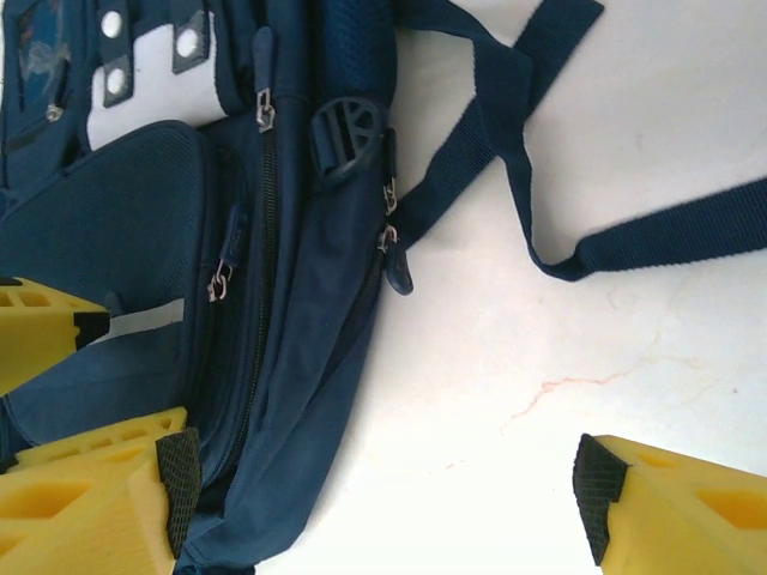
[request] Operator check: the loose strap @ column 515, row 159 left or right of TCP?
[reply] Right, as far as I can tell.
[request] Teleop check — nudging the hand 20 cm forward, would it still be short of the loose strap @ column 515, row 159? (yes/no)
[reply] No.
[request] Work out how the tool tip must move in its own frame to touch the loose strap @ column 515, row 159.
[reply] Go 5.2 cm right, 3.3 cm up and 12.5 cm forward.
